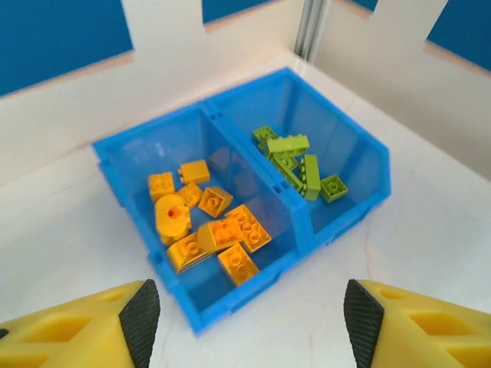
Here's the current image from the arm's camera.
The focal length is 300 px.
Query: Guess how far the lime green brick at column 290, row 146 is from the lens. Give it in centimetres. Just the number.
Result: 44.9
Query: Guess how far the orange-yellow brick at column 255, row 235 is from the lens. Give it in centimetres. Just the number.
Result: 39.4
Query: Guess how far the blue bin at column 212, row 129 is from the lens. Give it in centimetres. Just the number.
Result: 40.0
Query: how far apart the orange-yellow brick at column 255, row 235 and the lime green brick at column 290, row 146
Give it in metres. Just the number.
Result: 0.146
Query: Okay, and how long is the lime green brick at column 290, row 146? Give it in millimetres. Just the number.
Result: 66
